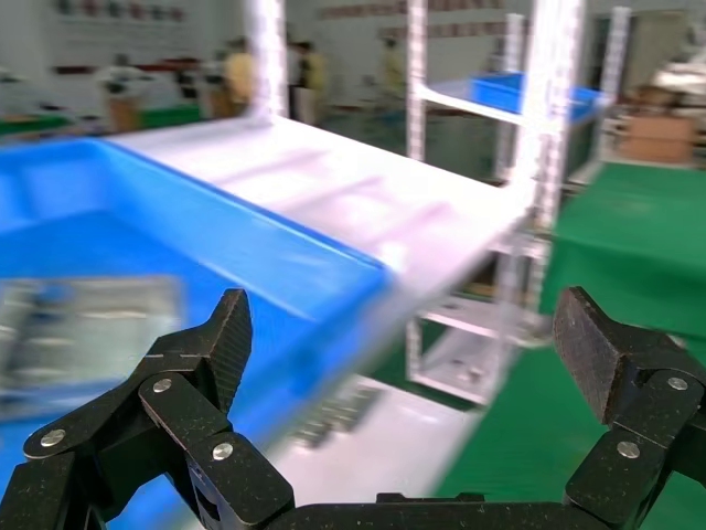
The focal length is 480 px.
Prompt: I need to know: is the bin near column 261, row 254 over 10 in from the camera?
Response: Yes

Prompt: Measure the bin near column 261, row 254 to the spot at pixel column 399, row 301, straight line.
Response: Roughly 4.7 in

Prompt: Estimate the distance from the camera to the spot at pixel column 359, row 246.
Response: Roughly 20.1 in

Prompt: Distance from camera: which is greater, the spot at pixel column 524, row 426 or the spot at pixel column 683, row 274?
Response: The spot at pixel column 683, row 274

